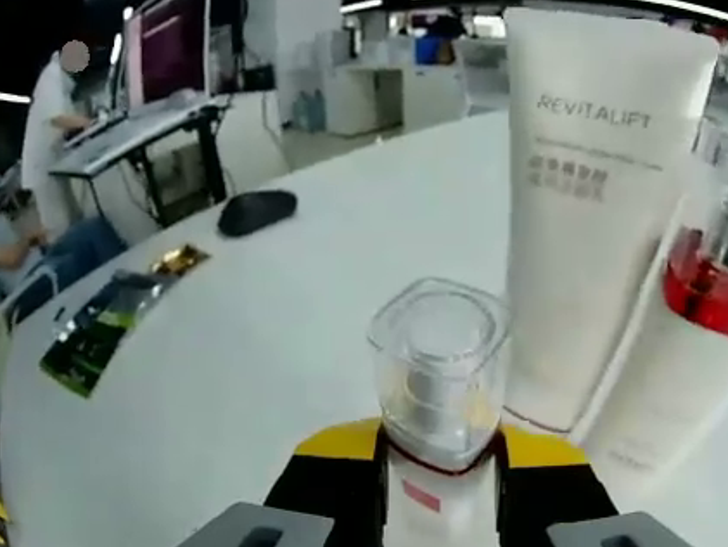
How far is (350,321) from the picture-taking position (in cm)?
26.8

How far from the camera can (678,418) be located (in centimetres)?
7.4

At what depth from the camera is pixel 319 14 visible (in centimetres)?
342.2

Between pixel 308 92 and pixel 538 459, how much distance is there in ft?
13.84

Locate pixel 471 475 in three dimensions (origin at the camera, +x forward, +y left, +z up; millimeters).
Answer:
(94, -29, -61)

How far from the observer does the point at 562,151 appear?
0.08 metres

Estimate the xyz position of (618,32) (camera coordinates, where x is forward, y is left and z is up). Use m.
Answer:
(0.061, -0.060, 0.062)

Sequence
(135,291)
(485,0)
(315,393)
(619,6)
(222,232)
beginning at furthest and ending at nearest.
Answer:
1. (485,0)
2. (619,6)
3. (222,232)
4. (135,291)
5. (315,393)

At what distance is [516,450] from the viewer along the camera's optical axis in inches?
3.31

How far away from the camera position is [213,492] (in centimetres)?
16.5

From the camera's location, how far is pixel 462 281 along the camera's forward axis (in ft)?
0.94

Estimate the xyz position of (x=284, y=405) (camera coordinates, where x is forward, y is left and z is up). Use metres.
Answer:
(0.212, 0.051, -0.080)

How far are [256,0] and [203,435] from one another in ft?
15.18

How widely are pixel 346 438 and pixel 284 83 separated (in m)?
4.26

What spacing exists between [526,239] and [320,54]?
12.879ft

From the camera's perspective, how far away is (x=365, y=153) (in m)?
0.61

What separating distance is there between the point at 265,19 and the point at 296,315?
4.35 metres

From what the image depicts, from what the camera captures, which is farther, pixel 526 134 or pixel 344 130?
pixel 344 130

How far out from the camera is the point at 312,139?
3.53 metres

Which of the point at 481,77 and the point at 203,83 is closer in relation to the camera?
the point at 203,83

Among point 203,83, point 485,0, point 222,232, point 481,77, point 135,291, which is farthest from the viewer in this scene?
point 485,0
